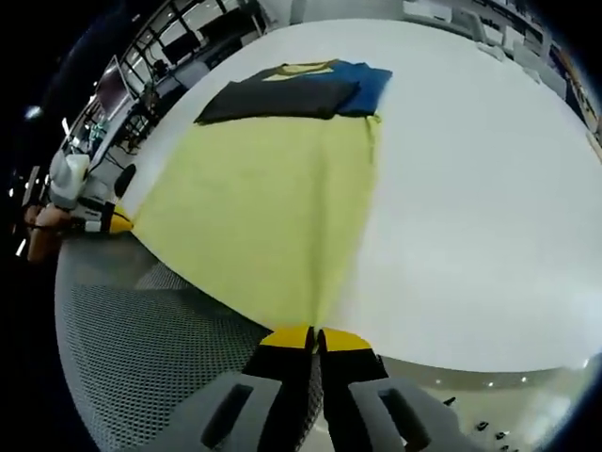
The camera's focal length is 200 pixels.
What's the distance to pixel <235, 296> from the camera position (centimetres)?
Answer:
It's 15.8 cm away.
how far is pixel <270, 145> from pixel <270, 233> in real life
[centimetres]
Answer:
Just about 11.5 cm.
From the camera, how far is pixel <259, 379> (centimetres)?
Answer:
About 5.8 cm from the camera.
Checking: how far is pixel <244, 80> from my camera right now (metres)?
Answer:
Roughly 0.330 m.
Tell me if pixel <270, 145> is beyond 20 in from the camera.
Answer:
No
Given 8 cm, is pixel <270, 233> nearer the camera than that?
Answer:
No
